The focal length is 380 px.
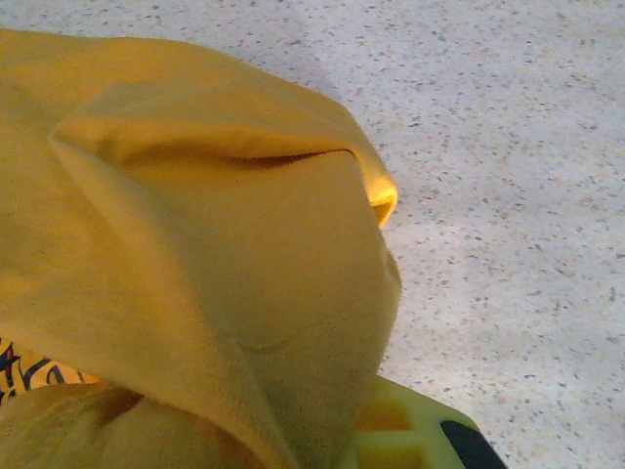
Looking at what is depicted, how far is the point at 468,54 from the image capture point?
258 millimetres

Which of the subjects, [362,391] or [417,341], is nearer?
[362,391]

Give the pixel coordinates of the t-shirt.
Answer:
(225, 254)

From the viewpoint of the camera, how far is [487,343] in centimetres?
21.3

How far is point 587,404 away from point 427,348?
0.09m

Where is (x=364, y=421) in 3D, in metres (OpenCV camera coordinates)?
(0.010, 0.035, 0.072)

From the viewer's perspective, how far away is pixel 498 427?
7.95 inches

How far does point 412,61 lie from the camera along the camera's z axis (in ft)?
0.85

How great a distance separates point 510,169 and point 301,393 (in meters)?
0.22

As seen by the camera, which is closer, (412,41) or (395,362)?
(395,362)

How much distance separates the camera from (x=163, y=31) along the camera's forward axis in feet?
0.89

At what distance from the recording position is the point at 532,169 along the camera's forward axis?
0.24 m

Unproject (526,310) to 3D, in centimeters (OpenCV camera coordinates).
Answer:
(12.1, 4.1, 21.6)

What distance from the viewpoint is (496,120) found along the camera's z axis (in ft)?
0.80

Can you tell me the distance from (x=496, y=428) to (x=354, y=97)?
0.21 metres

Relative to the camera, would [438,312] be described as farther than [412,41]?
No

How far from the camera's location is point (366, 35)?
0.27m

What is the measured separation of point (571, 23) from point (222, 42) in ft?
0.80
